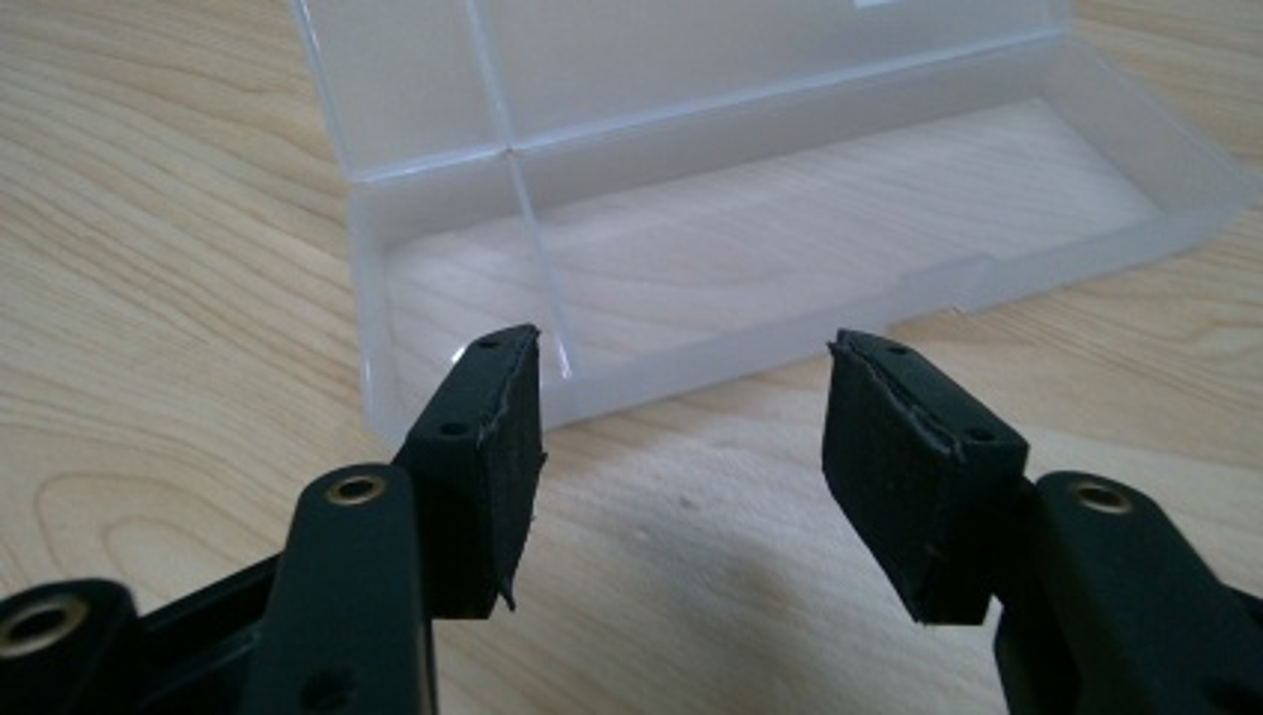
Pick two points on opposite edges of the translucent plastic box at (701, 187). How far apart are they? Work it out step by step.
Real size: about 24.7 cm
Edges: (352, 221), (1209, 140)
Apparent size = sqrt((1209 - 352)^2 + (221 - 140)^2) = 861 px
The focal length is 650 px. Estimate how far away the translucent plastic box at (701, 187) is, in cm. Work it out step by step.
Distance from the camera = focal length * real size / apparent size = 650 * 24.7 / 861 = 18.6 cm
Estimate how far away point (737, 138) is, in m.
0.187
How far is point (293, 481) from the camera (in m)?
0.142
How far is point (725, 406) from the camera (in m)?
0.149
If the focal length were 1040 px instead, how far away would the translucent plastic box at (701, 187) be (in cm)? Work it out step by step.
Distance from the camera = focal length * real size / apparent size = 1040 * 24.7 / 861 = 29.8 cm
